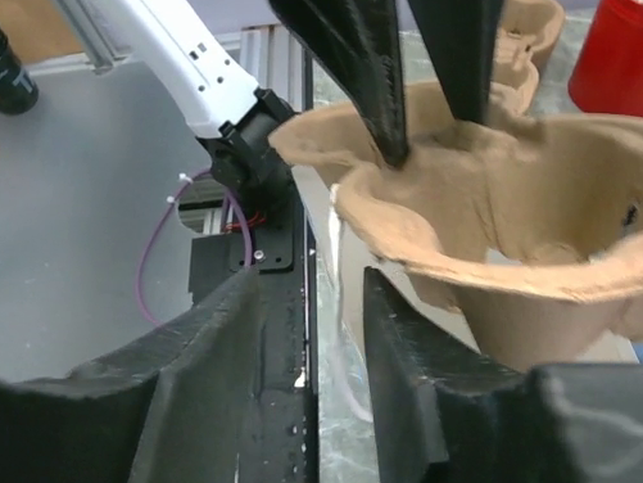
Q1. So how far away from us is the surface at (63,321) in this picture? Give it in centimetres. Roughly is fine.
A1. The camera is 55 centimetres from the surface at (63,321).

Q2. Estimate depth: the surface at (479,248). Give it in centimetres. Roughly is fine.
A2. About 17 centimetres.

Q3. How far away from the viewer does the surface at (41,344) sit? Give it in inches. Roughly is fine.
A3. Somewhere near 21 inches.

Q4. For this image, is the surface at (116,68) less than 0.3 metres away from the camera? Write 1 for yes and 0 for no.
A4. 0

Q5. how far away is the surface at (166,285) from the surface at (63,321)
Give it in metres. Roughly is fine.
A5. Best guess: 0.12 metres.

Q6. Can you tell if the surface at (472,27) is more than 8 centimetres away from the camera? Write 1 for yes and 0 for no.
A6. 1

